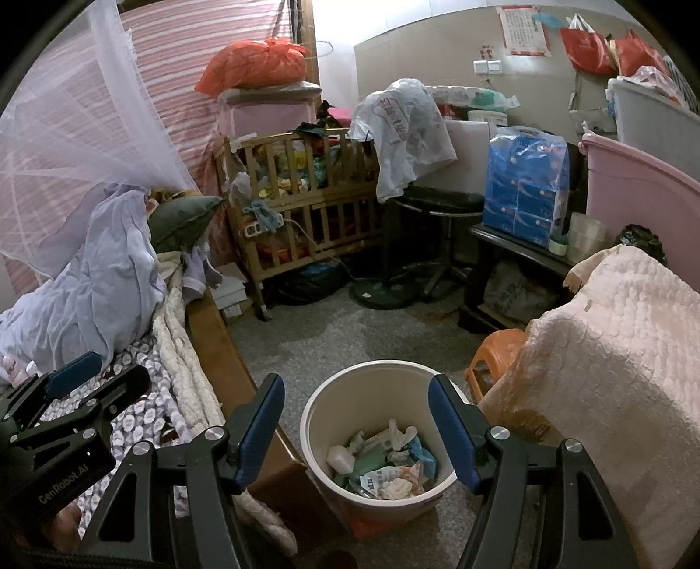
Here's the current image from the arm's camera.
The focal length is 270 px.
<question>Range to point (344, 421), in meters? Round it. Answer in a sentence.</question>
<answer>The estimated depth of point (344, 421) from the camera is 0.50 meters.</answer>
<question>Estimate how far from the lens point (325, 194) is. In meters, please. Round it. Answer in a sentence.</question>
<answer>The camera sees point (325, 194) at a depth of 1.15 meters.</answer>
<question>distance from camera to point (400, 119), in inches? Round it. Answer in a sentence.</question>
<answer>Point (400, 119) is at a depth of 32 inches.</answer>
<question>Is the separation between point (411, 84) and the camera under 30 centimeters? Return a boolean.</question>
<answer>false</answer>
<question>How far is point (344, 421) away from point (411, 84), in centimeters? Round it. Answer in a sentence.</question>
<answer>The vector from point (344, 421) to point (411, 84) has a length of 117 centimeters.</answer>
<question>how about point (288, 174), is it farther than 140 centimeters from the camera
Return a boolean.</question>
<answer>false</answer>
